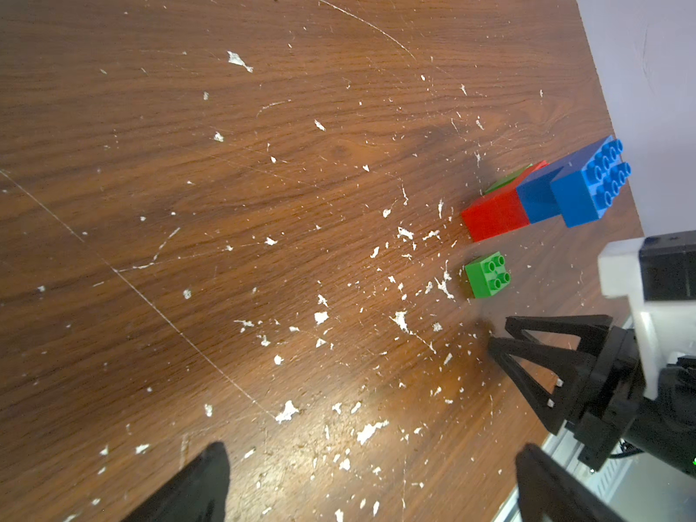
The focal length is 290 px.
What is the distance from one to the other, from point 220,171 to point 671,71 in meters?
0.70

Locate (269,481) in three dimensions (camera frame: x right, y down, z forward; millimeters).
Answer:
(-46, 121, 171)

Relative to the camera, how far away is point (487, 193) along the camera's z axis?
1.001 ft

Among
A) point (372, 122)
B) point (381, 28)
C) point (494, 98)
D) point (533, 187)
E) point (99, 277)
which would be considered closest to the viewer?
point (99, 277)

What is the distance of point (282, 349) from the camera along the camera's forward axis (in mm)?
187

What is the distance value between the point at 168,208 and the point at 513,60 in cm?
43.7

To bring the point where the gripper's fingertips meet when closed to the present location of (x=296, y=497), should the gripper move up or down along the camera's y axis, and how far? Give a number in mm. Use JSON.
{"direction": "down", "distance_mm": 82}

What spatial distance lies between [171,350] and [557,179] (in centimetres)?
25.4

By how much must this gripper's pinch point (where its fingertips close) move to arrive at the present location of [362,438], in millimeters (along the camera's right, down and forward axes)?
(4, 64, 110)

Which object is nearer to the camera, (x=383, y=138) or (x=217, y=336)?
(x=217, y=336)

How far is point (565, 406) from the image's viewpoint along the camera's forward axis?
7.77 inches

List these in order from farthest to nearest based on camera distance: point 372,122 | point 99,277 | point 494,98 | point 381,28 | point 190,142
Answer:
point 494,98
point 381,28
point 372,122
point 190,142
point 99,277

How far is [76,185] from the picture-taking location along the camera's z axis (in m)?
0.15

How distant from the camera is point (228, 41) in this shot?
0.20m

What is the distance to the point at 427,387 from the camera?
0.23m

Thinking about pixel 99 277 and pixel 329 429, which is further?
pixel 329 429

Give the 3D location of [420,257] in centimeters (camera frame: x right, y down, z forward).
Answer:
(6.5, -0.2, 25.3)

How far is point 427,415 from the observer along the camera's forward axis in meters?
0.23

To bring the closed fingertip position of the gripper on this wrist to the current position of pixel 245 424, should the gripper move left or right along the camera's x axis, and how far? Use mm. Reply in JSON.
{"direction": "left", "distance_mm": 65}

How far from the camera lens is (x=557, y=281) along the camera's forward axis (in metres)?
0.36

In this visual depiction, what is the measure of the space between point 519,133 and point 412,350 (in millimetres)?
301

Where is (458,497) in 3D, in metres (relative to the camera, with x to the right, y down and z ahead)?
(0.094, 0.187, 0.233)

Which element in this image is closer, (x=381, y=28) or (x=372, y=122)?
(x=372, y=122)

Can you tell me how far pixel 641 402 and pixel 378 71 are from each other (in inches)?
12.12

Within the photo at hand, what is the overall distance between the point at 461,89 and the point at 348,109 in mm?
156

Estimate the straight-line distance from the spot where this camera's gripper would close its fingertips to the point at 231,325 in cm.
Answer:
11.3

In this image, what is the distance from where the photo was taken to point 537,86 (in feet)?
1.31
